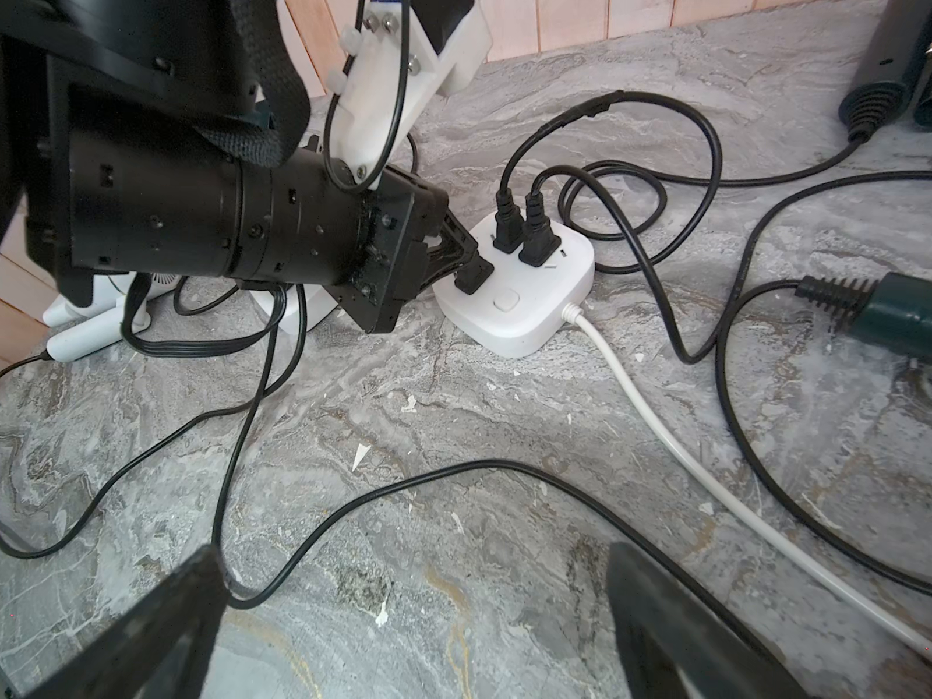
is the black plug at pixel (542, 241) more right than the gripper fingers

yes

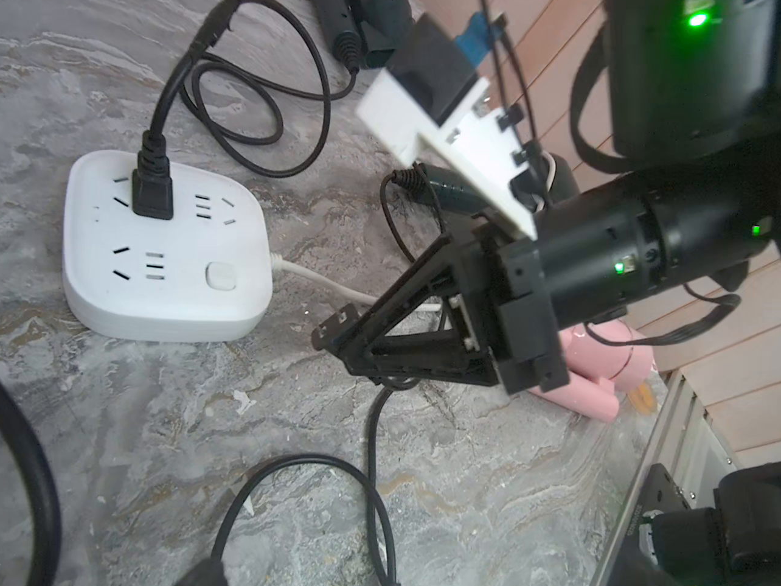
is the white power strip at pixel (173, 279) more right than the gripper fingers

no

